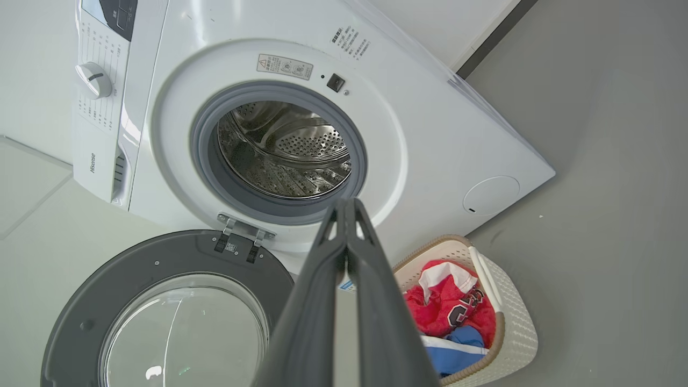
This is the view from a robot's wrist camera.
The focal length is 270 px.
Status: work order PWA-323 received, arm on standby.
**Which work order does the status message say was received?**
The work order received is PWA-323.

**For the log: distance between the door at pixel (162, 316) and the spot at pixel (250, 240) in mm? No need to be exact. Format: JSON**
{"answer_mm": 220}

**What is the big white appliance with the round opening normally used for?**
Washing clothes

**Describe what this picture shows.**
A white front-loading washing machine stands open beside a pale basket of red, white and blue fabric items, with a dark gripper in the foreground.

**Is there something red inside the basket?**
Yes, there is something red inside the basket.

**i need the depth for the spot at pixel (250, 240)
(Unit: mm) No need to be exact. Format: JSON**
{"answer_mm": 629}

**please estimate depth for the door at pixel (162, 316)
(Unit: mm) No need to be exact. Format: JSON**
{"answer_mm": 500}

